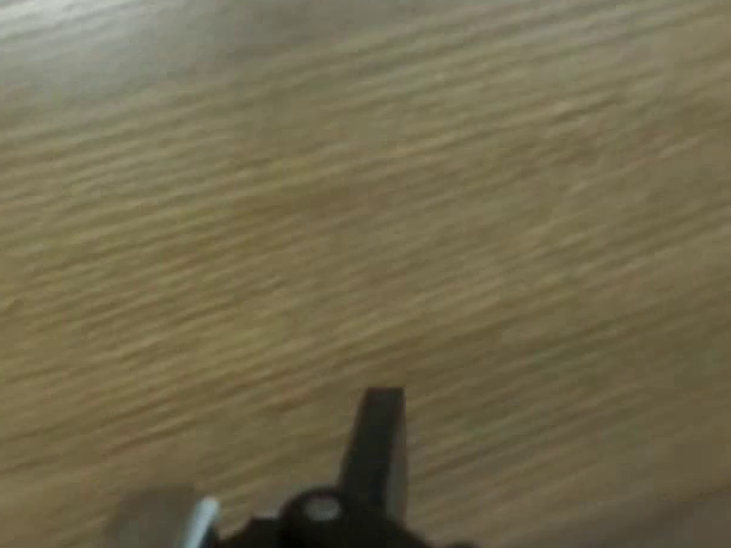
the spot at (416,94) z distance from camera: 8.3 in
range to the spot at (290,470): 8.5 in
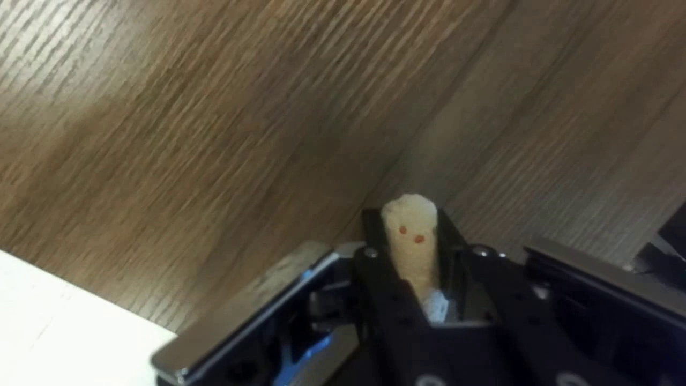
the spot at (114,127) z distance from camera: 5.4 in
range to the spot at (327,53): 5.6 in
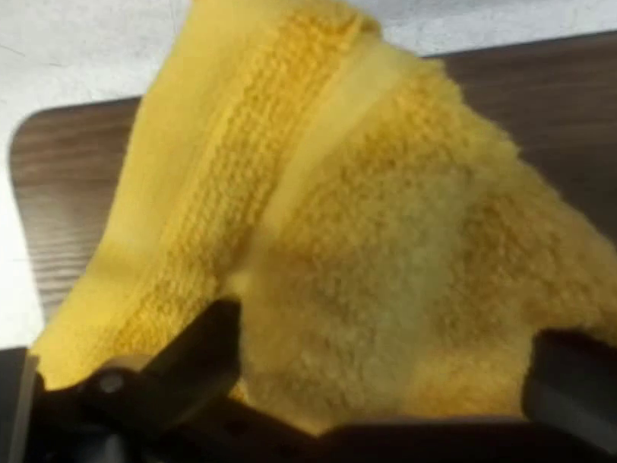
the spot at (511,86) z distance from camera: 5.1 in
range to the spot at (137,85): 35.7 in
